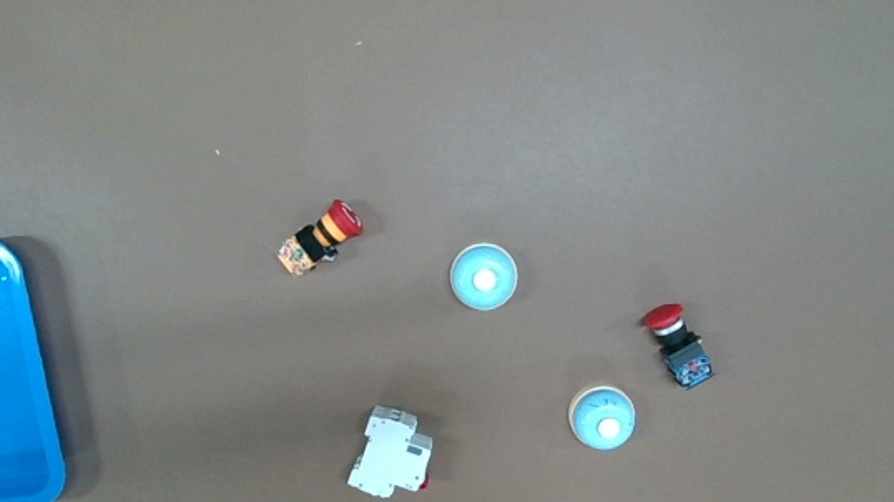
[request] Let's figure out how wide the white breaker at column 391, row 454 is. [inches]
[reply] 2.5
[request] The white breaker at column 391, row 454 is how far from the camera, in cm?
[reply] 61.0
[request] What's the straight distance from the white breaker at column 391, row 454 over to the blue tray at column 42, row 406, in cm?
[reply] 33.1
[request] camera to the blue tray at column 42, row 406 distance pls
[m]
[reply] 0.599
